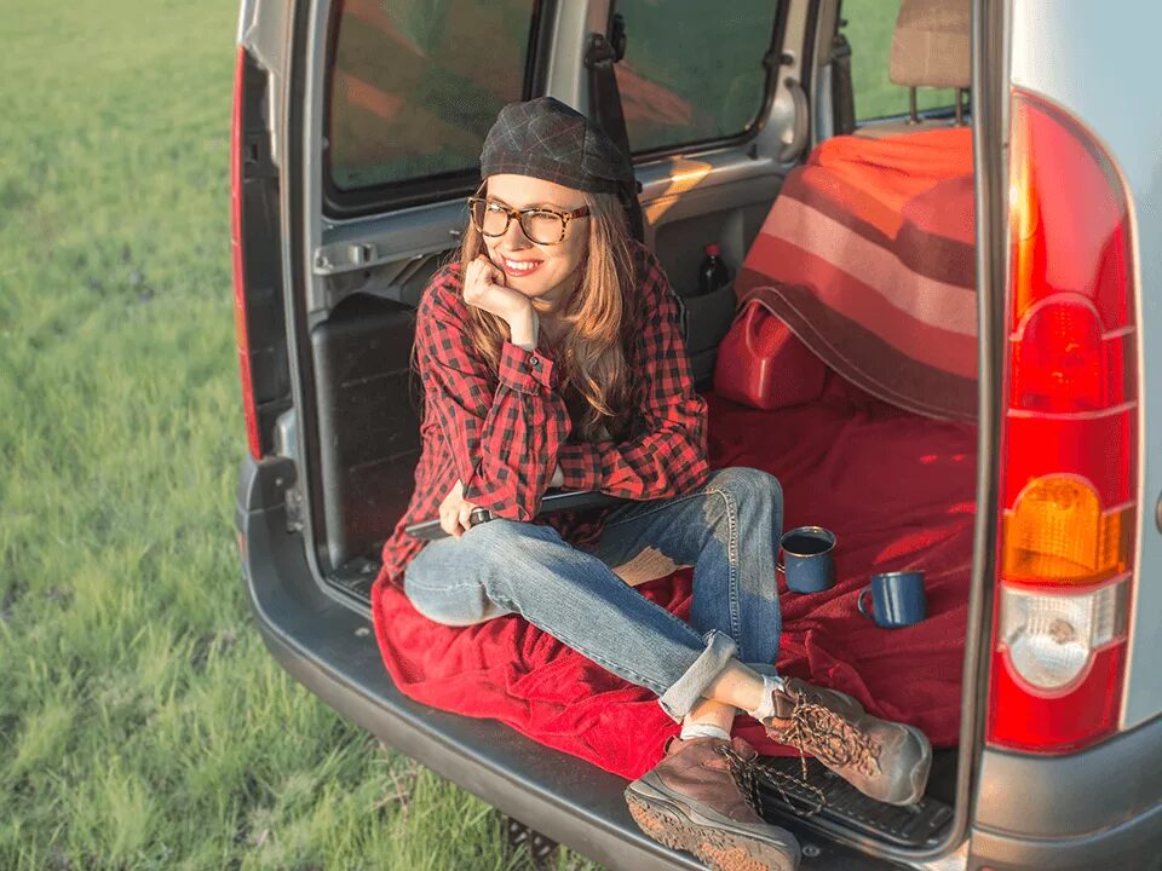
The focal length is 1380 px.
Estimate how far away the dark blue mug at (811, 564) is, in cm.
298.8
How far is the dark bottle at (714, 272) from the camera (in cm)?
414.8
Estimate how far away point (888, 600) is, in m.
2.848
